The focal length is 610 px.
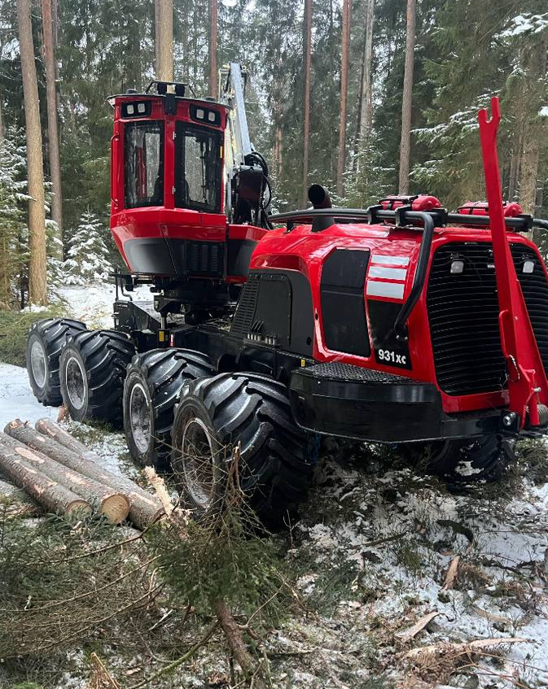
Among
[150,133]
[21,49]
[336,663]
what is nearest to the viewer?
[336,663]

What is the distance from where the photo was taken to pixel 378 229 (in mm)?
4215

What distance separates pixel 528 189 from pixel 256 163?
629cm

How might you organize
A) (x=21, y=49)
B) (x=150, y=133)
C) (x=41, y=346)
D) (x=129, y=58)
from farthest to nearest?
(x=129, y=58), (x=21, y=49), (x=41, y=346), (x=150, y=133)

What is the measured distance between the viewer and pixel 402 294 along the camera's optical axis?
370 cm

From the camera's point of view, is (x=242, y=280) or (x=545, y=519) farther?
(x=242, y=280)

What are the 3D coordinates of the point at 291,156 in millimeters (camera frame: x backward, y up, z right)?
(-24725, 7645, 700)

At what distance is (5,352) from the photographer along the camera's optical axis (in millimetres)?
10664

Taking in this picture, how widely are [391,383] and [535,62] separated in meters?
10.3

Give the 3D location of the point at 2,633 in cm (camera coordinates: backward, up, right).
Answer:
(-279, -132, -124)

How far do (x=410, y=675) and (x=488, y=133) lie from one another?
9.31 ft

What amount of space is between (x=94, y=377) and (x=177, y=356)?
5.73ft

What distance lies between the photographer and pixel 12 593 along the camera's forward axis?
3110 mm

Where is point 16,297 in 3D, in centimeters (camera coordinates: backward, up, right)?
(-1512, 116, -634)

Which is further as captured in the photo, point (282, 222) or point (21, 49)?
point (21, 49)

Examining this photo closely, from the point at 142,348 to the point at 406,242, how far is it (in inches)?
186

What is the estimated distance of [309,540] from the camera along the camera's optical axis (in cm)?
415

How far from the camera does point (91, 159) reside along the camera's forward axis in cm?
1954

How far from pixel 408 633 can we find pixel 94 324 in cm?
1167

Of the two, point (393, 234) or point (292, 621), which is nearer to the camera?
point (292, 621)

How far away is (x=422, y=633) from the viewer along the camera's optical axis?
3207mm

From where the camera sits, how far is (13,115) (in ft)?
64.8

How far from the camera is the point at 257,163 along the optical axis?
758 cm
